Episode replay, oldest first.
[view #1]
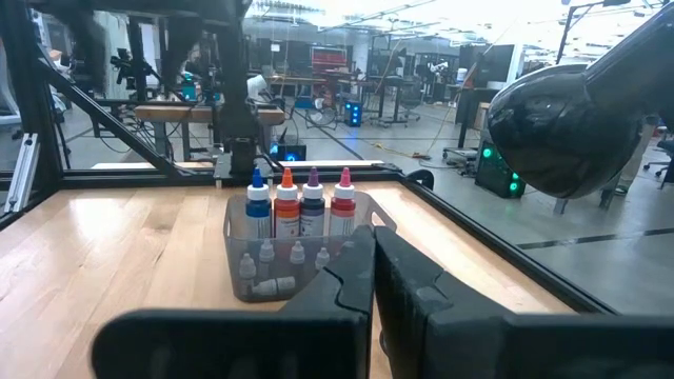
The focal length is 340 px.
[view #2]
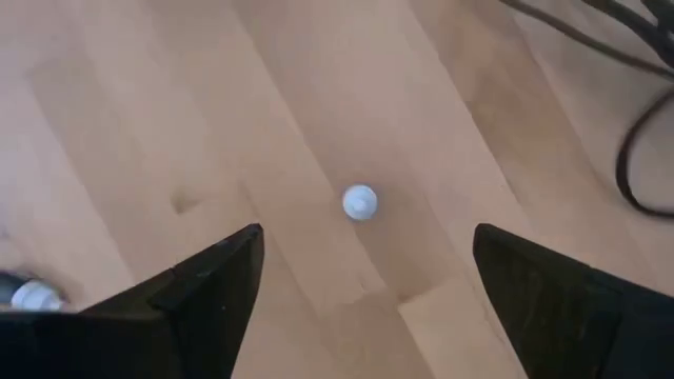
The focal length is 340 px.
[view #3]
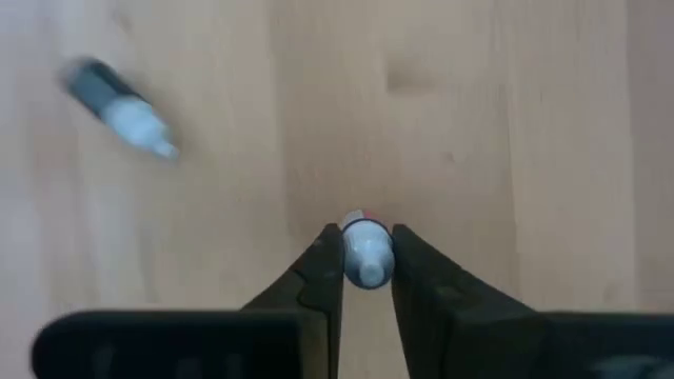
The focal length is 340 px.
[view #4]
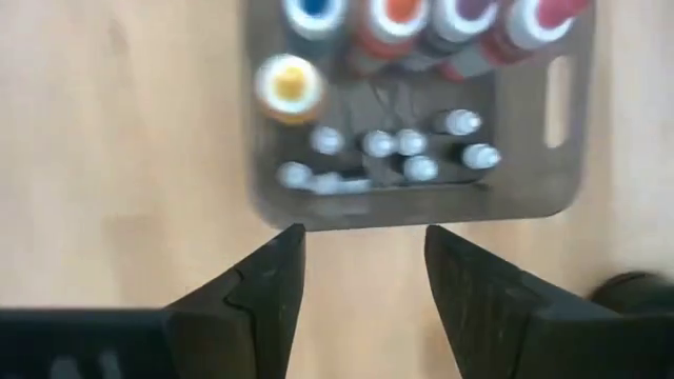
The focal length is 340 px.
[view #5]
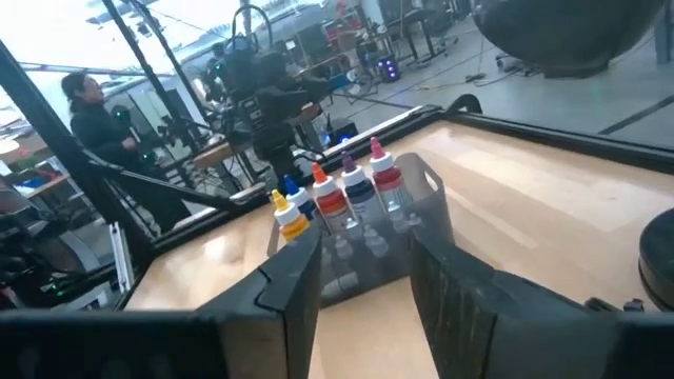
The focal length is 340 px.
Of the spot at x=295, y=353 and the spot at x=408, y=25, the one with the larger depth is the spot at x=408, y=25.
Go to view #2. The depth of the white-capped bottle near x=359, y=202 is 18 centimetres.
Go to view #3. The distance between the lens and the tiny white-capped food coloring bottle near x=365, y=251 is 9 centimetres.
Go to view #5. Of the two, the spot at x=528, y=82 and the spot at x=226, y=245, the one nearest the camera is the spot at x=226, y=245.
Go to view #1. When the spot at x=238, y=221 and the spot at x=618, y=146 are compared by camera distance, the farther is the spot at x=238, y=221.
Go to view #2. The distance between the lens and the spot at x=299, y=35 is 21 centimetres.
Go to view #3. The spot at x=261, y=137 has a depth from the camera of 15 centimetres.
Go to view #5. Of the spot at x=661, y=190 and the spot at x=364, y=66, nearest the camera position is the spot at x=661, y=190.
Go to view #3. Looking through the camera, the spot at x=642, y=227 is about 14 centimetres away.
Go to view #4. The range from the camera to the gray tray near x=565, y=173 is 29 centimetres.
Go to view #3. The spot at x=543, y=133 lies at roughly 14 centimetres from the camera.
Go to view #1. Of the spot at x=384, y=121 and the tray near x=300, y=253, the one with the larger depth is the spot at x=384, y=121.
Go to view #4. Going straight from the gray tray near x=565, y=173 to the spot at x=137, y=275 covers 37 centimetres.
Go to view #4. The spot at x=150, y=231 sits 26 centimetres from the camera.
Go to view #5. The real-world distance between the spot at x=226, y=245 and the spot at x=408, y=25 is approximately 363 centimetres.
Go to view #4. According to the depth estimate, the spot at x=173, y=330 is 3 centimetres from the camera.
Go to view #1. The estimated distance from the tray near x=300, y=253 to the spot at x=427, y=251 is 23 centimetres.
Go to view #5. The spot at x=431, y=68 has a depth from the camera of 364 centimetres.
